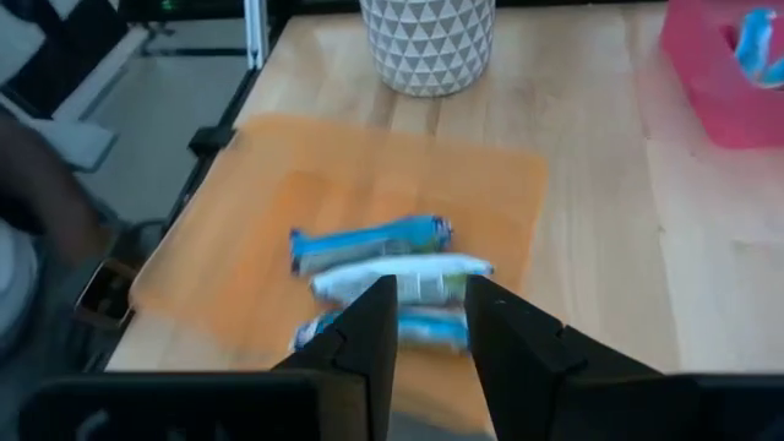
Input: Does reaching the pink bin seen at [739, 109] mean moving the hand left or right?
Output: right
Input: From the fingertips, how far forward (along the gripper axis) is the pink bin seen at [739, 109], in m? No need to be exact. Just the number.
Output: 0.22
